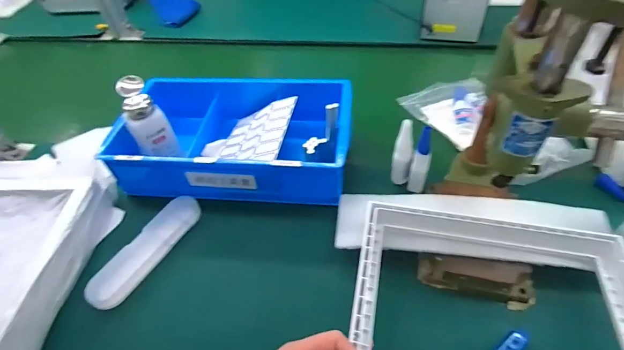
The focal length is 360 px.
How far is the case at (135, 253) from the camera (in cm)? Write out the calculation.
Edges: (91, 305), (196, 200)
Physical size ≈ 20.5 cm
Size in pixels = √((196 − 91)² + (305 − 200)²) = 148 px
Distance = focal length × physical size ÷ size in pixels = 360 × 20.5 ÷ 148 = 49.9 cm
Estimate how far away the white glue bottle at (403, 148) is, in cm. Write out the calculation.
Edges: (409, 119), (397, 185)
Physical size ≈ 9.5 cm
Size in pixels = √((409 − 397)² + (185 − 119)²) = 67 px
Distance = focal length × physical size ÷ size in pixels = 360 × 9.5 ÷ 67 = 51.0 cm
